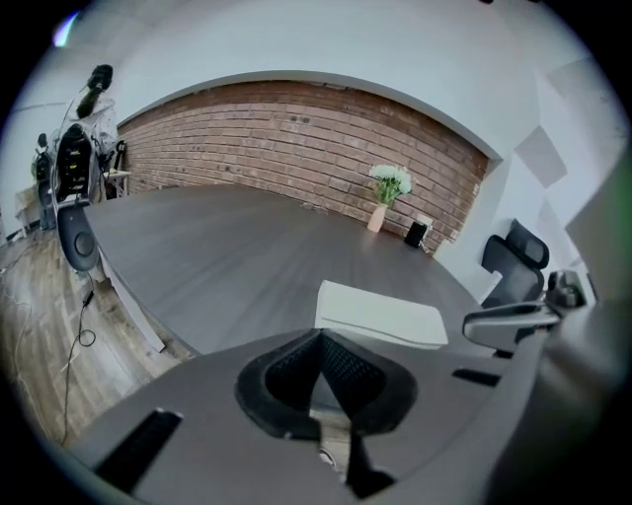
Point x=388, y=130 to point x=225, y=324, how far?
A. 44.6 centimeters
B. 21.3 centimeters
C. 93.3 centimeters
Answer:
C.
From the camera, how far is point x=333, y=212?
A. 75.7 centimeters
B. 111.8 centimeters
Answer:
A.
Which has the lower depth value, point x=388, y=130 or point x=215, y=272?
A. point x=388, y=130
B. point x=215, y=272
Answer:
B.
distance point x=333, y=212 and point x=398, y=341
A. 141.0 centimeters
B. 69.5 centimeters
C. 579.9 centimeters
D. 285.9 centimeters
Answer:
B.
Could you estimate how far point x=225, y=324 is from the camera?
A. 5.7 centimeters
B. 11.7 centimeters
Answer:
B.
Could you check which is nearer to the camera, point x=325, y=223 or point x=219, y=181?
A. point x=219, y=181
B. point x=325, y=223
Answer:
B.
What's the z-distance of point x=398, y=341 from the camera?
A. 7.9 centimeters
B. 13.1 centimeters
C. 4.7 centimeters
Answer:
B.
